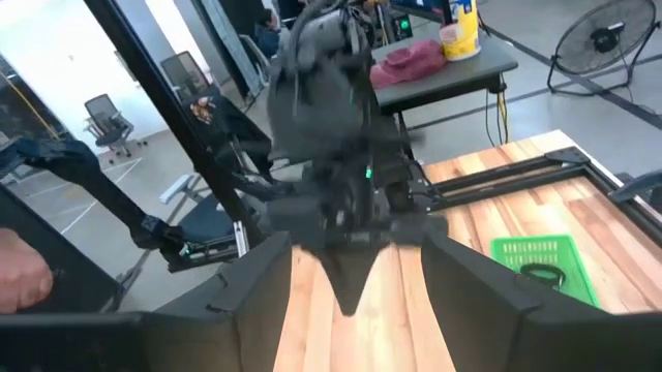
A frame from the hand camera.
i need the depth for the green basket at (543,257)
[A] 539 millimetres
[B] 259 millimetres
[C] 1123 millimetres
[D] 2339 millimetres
A
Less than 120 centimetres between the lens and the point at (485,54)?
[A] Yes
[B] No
A
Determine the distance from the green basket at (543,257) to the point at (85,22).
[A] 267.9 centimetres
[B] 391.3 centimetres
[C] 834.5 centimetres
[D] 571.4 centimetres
D
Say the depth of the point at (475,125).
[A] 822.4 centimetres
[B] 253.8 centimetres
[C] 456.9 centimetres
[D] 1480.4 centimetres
B
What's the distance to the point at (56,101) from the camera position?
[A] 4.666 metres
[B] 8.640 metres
A
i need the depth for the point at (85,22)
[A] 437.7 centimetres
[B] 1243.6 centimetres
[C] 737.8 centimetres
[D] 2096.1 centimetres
A
